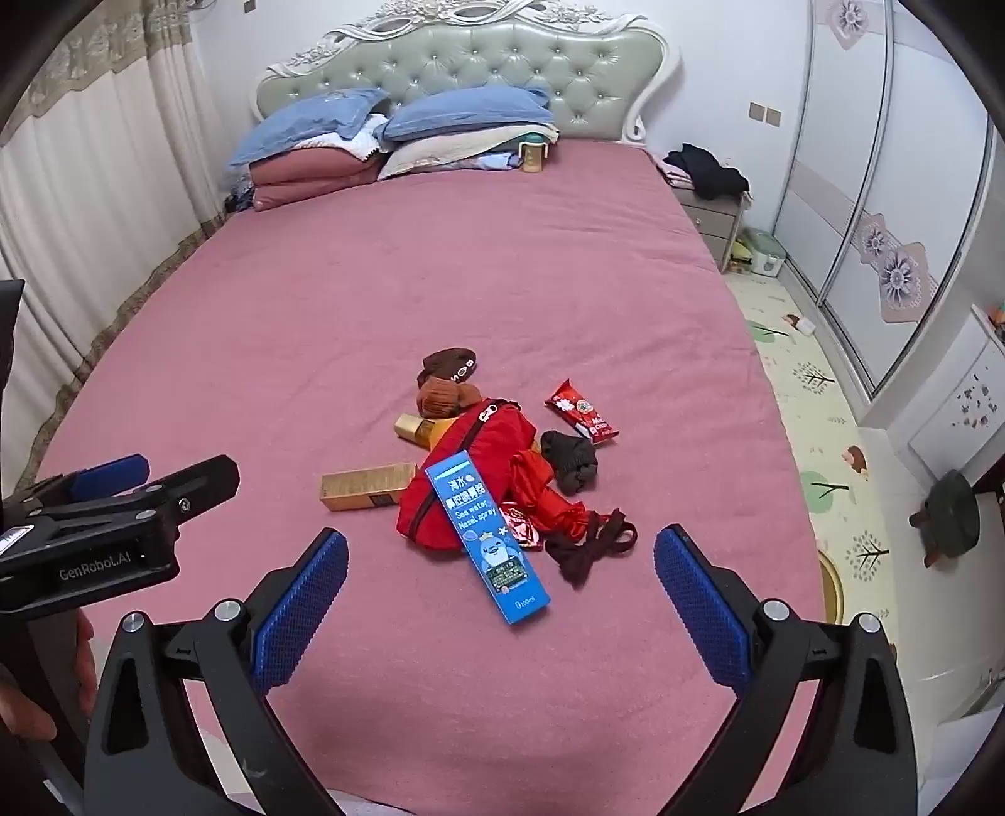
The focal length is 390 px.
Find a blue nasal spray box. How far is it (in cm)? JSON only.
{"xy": [518, 593], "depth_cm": 33.8}
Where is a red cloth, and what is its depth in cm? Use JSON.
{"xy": [549, 511], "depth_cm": 39.3}
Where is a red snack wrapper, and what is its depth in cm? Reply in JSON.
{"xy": [566, 400], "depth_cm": 51.4}
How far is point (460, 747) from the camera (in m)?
0.283
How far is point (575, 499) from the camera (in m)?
0.448
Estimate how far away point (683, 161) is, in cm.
134.0
